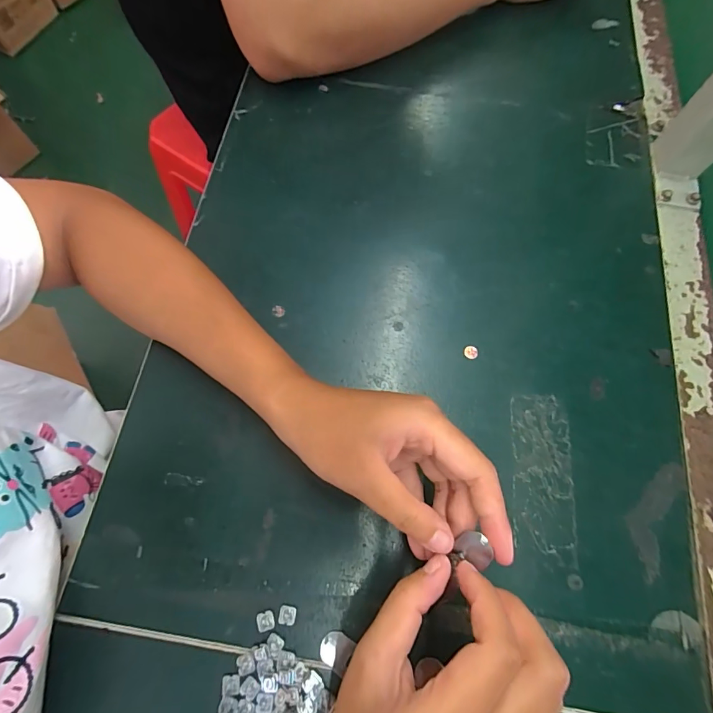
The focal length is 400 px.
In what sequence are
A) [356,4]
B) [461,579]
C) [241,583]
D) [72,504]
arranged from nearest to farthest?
1. [461,579]
2. [241,583]
3. [72,504]
4. [356,4]

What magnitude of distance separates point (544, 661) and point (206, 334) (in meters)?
0.233

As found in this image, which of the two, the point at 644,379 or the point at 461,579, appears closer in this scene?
the point at 461,579

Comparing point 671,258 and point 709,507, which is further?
point 671,258

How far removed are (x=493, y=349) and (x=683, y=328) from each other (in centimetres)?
15.9

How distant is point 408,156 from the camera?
1.230ft

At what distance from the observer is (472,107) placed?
40.2 cm

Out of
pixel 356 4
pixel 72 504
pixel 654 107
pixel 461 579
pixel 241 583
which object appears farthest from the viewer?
pixel 654 107

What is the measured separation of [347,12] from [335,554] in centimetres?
44.1

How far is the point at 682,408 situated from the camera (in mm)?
303

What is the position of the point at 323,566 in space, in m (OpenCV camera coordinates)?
(-0.021, 0.136, 0.260)

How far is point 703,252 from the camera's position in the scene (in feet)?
1.173

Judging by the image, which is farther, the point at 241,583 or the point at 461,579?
the point at 241,583

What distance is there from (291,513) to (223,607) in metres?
0.067

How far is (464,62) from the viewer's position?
1.415ft

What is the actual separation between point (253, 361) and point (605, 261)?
0.307m

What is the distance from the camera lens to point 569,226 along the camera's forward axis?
359mm

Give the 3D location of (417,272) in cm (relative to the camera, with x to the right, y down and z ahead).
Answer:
(5.1, -7.0, 33.5)

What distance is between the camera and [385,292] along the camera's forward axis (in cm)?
32.9

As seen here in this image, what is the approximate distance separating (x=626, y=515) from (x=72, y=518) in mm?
409

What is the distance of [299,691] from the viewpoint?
234 mm

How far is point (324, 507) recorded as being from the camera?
0.272m

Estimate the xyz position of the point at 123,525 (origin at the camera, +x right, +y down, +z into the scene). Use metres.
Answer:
(-0.154, 0.111, 0.265)
